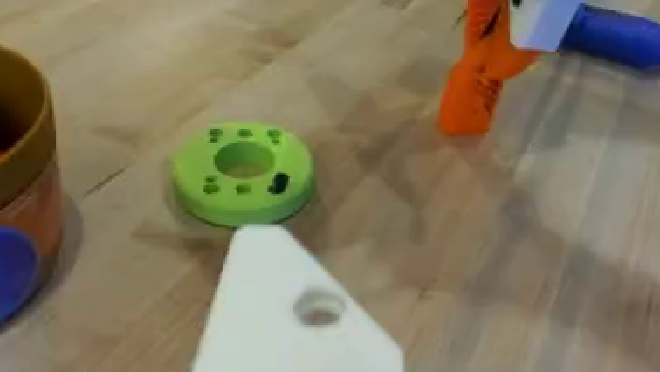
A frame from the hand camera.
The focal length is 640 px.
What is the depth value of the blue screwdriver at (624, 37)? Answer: Around 582 mm
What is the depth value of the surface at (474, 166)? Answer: Around 457 mm
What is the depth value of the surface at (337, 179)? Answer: Around 435 mm
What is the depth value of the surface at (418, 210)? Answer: Around 417 mm
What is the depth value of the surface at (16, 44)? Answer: Around 534 mm
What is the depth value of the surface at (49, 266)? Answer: Around 347 mm
